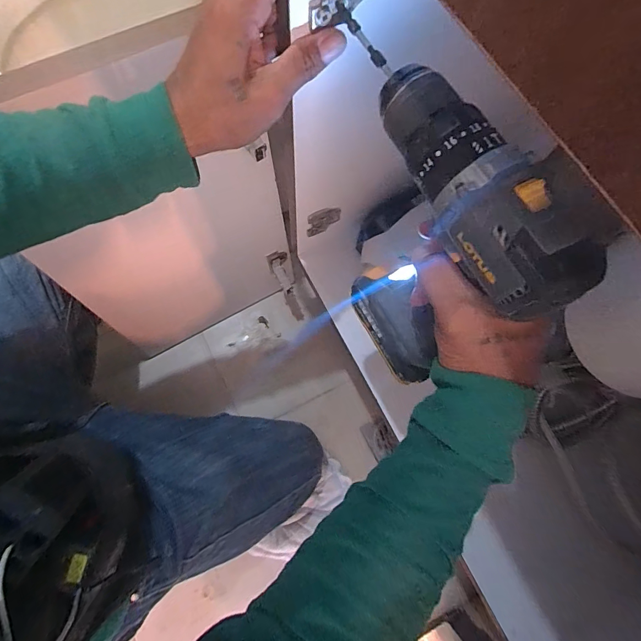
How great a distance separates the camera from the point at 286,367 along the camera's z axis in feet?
2.516

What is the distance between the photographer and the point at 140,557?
1.301ft

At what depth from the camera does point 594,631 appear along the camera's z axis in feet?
1.454

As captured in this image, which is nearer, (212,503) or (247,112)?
(247,112)

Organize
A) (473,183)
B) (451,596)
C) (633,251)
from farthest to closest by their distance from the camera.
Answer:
(451,596)
(633,251)
(473,183)

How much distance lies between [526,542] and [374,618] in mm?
470

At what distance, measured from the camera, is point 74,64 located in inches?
12.83

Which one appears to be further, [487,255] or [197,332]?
[197,332]

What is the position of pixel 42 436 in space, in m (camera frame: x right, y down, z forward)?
(-0.301, 0.126, 0.407)

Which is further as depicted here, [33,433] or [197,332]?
[197,332]

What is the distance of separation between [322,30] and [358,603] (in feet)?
1.223

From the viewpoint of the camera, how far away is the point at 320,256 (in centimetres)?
60.0

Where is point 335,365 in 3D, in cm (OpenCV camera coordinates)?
(2.9, 8.9, 76.0)

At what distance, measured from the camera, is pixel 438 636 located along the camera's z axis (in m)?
0.652

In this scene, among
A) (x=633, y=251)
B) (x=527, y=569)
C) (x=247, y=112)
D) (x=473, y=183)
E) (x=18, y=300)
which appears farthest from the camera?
(x=527, y=569)

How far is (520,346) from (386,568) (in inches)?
6.23

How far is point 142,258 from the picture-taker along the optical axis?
1.771ft

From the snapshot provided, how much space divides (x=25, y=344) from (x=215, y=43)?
0.414 metres

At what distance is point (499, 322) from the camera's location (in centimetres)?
22.6

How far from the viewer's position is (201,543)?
1.480ft

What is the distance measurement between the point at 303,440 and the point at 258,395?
16.8 cm

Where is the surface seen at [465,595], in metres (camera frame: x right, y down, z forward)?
(0.241, 0.456, 0.647)

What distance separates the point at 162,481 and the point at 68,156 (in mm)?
364
